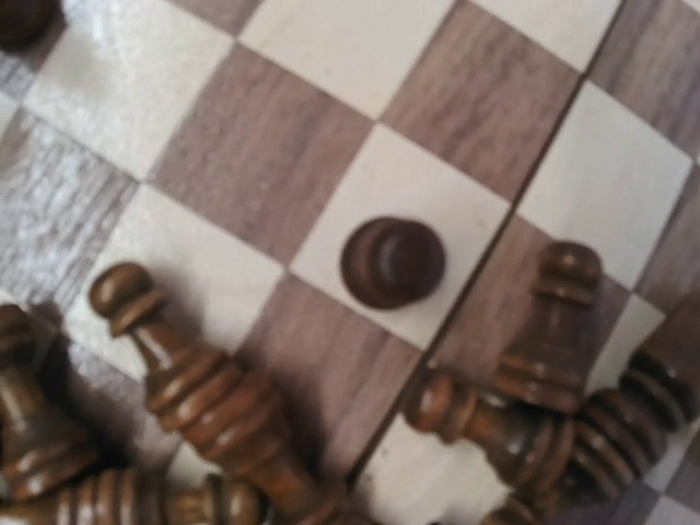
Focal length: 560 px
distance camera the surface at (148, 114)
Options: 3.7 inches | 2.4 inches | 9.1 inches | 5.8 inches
3.7 inches
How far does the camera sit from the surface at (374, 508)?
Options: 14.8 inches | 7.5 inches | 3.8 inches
3.8 inches
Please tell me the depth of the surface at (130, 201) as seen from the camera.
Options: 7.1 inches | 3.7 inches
3.7 inches
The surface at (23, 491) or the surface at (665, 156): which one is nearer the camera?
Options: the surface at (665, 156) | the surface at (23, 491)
the surface at (23, 491)
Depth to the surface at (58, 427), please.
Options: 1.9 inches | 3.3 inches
3.3 inches
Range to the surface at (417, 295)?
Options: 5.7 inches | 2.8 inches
2.8 inches
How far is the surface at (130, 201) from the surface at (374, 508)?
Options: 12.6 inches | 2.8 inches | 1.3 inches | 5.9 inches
2.8 inches
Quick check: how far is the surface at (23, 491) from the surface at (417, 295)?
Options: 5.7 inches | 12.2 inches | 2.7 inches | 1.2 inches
2.7 inches
